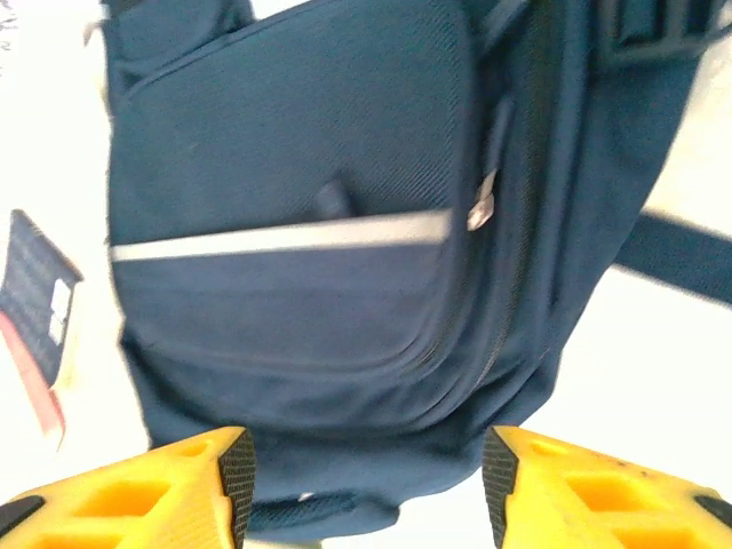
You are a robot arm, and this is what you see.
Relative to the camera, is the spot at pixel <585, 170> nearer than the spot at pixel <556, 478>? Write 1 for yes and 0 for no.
0
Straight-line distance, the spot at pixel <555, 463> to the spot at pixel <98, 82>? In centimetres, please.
approx. 47.4 cm
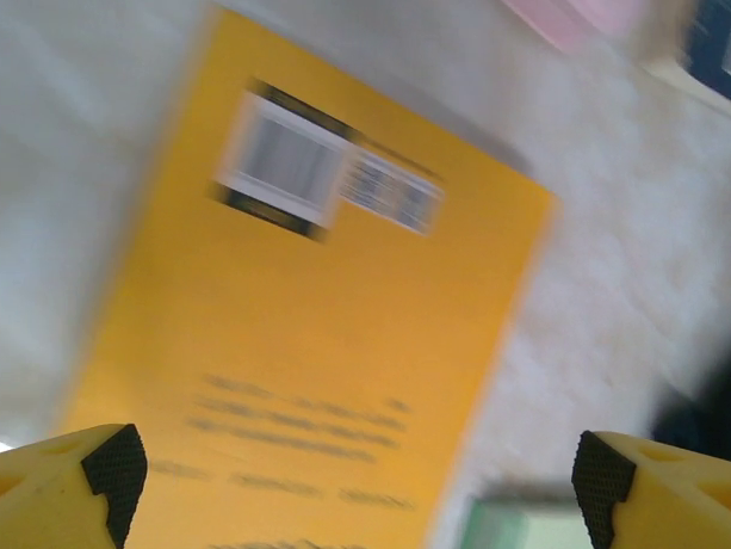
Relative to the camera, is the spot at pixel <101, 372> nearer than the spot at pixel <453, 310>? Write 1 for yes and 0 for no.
1
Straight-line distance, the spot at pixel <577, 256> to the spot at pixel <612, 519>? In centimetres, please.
approx. 16.3 cm
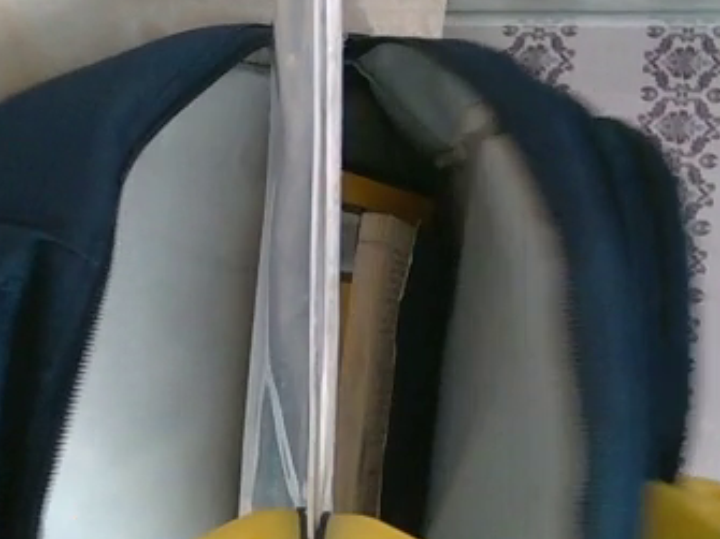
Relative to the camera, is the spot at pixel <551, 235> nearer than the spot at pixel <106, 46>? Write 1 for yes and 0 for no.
1
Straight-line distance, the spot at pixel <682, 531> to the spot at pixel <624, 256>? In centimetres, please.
approx. 8.7 cm
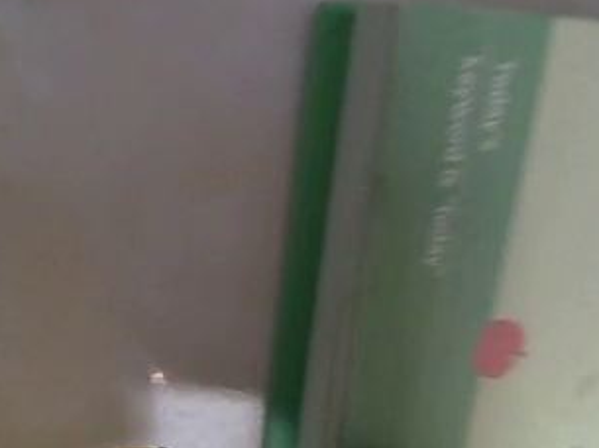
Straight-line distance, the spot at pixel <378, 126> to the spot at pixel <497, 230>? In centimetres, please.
approx. 1.9 cm
